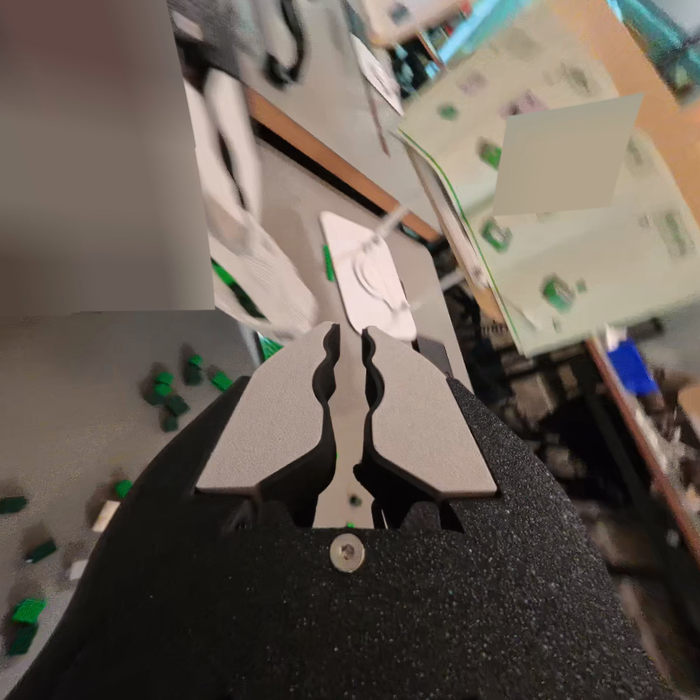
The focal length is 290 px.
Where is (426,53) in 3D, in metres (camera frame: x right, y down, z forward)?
(0.874, -3.396, 3.359)

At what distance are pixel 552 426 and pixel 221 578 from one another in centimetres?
188.6

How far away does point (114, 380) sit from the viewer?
217 mm

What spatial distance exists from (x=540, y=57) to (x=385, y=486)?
0.486 metres

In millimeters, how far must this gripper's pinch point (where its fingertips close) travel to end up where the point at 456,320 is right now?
2338

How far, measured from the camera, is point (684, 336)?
268.3 centimetres

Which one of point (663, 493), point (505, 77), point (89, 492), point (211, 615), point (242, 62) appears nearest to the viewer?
point (211, 615)

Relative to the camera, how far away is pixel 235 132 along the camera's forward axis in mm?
167

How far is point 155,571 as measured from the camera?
0.050 meters

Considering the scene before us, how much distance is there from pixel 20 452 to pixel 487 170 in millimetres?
468

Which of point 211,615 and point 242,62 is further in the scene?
point 242,62

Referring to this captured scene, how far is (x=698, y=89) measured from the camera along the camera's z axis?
2772mm

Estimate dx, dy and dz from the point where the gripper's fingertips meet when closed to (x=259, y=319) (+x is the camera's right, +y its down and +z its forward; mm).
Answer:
(-50, -7, 18)

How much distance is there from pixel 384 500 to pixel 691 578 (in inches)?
68.34

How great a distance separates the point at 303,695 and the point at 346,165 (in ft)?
1.955

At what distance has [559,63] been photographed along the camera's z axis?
12.52 inches

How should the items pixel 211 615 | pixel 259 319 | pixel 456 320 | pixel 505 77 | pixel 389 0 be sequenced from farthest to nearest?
pixel 456 320, pixel 389 0, pixel 505 77, pixel 259 319, pixel 211 615

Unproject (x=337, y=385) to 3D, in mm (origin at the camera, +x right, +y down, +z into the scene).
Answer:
(-15, 44, 362)

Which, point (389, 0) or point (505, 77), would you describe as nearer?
point (505, 77)

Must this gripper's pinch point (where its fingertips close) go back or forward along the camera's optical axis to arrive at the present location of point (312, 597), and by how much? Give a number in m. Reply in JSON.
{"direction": "back", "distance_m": 0.099}

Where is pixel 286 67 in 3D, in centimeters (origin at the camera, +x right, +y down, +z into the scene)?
(-9.6, -42.4, 44.2)

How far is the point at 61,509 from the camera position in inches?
6.93

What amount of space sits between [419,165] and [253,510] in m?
0.444

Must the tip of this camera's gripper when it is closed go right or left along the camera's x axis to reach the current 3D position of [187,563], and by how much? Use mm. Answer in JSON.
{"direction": "left", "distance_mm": 27}

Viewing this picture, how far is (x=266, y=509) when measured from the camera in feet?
0.191

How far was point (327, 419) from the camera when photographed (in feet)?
0.259

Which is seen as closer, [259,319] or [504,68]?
[259,319]
